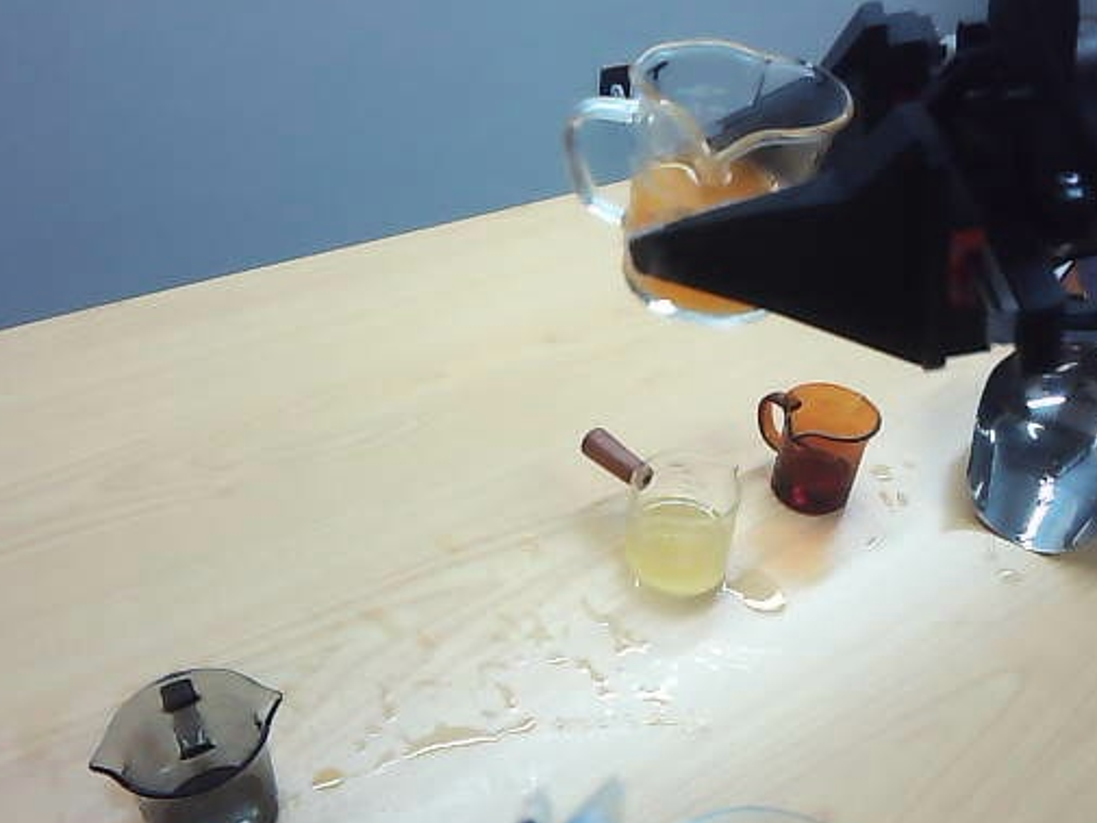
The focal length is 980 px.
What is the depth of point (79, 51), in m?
1.538
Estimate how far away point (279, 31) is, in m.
1.731
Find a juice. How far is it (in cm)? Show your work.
Pixel: (676, 539)
Opposite edges: (626, 536), (727, 555)
Span in the image = sqrt((727 - 626)^2 + (555 - 536)^2) = 103 px
Physical span ≈ 5.7 cm
Distance = focal length * physical span / span in the image = 980 * 5.7 / 103 = 54.2 cm
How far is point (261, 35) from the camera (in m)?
1.717
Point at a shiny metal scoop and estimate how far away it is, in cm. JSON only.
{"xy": [1076, 437], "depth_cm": 63.6}
